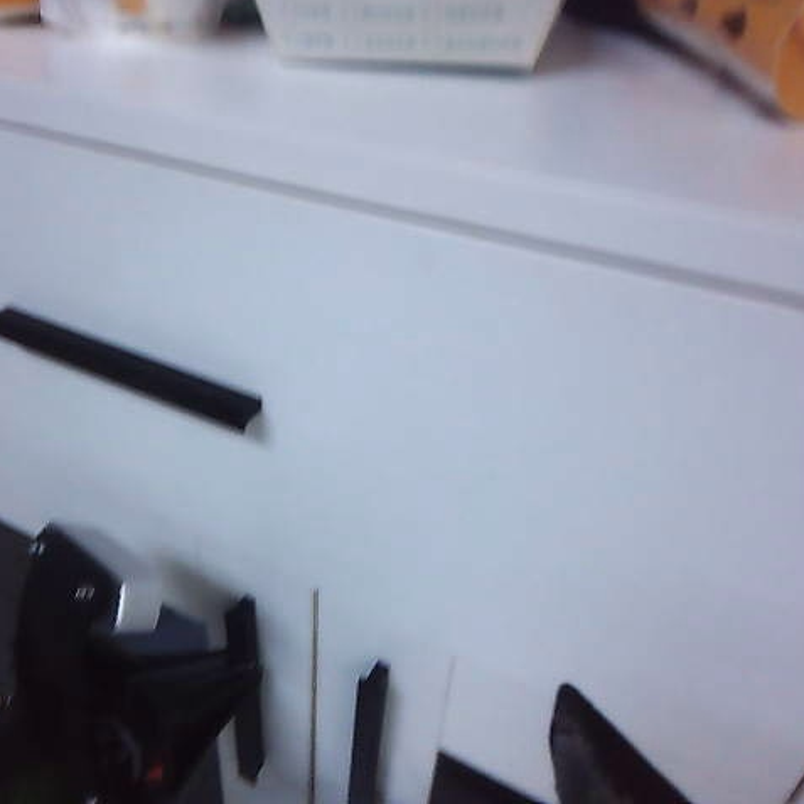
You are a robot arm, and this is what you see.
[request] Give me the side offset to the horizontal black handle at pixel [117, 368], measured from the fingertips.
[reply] 0.084 m left, more or less.
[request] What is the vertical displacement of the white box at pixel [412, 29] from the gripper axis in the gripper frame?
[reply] Just 0.047 m up.
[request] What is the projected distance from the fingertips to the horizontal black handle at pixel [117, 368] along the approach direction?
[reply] 0.227 m.
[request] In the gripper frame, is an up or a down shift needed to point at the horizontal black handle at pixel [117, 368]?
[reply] It's down.
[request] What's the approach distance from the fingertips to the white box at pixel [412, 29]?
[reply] The white box at pixel [412, 29]: 0.265 m.
